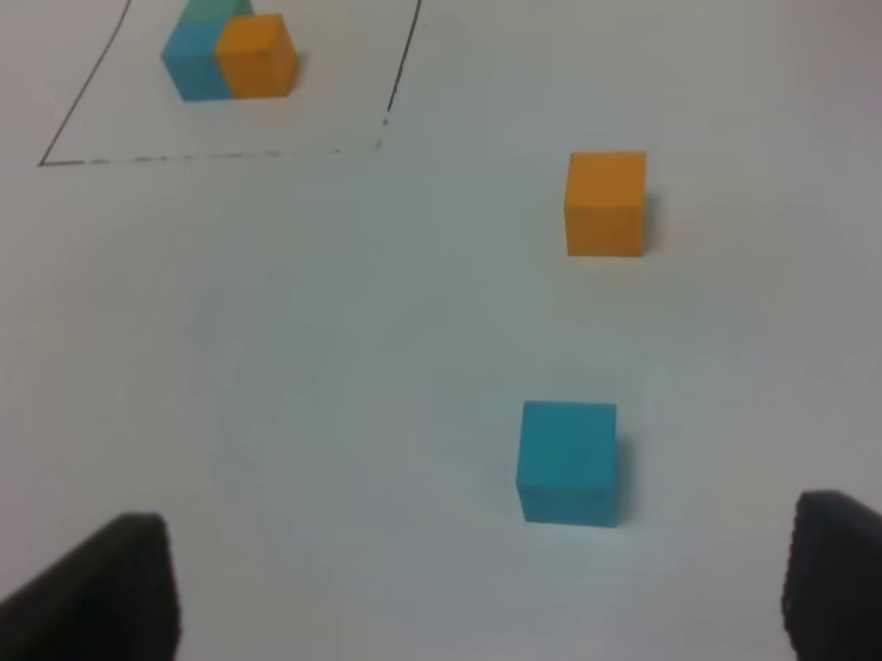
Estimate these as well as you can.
Looking at this photo, what's the depth of the blue cube near <569, 462>? (Unit: millimeters)
approximately 353 mm
will need to grip the blue cube near <569, 462>, how wide is it
(Unit: millimeters)
approximately 42 mm
For a 56 mm opening, is the orange cube near <607, 204> narrow enough?
yes
